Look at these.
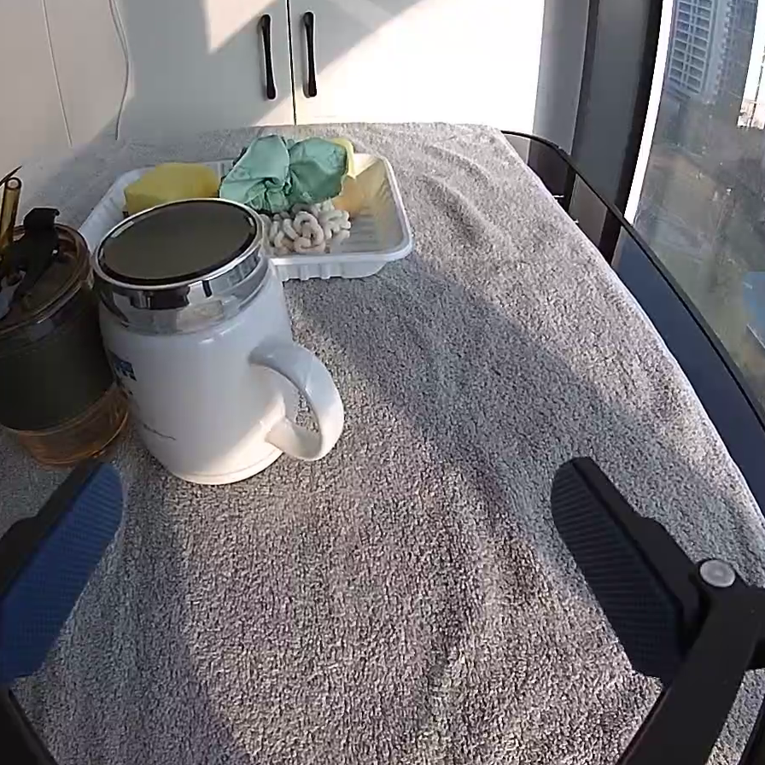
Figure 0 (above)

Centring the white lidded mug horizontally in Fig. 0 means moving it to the right.
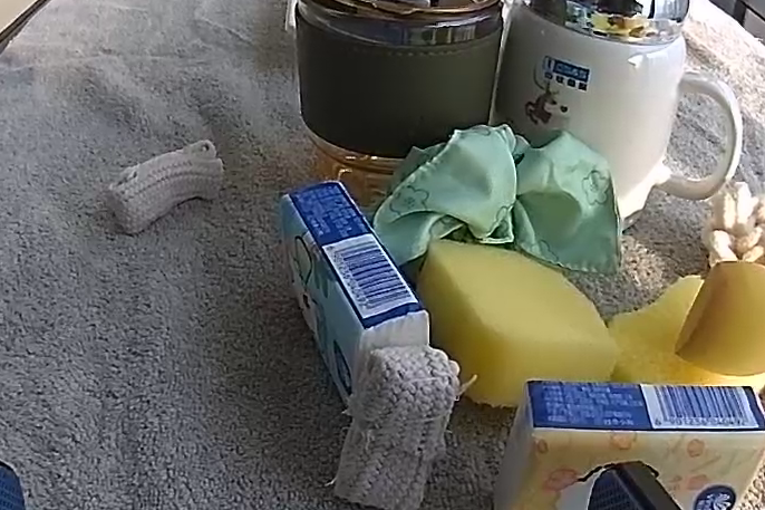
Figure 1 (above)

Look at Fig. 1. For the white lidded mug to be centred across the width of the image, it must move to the left.
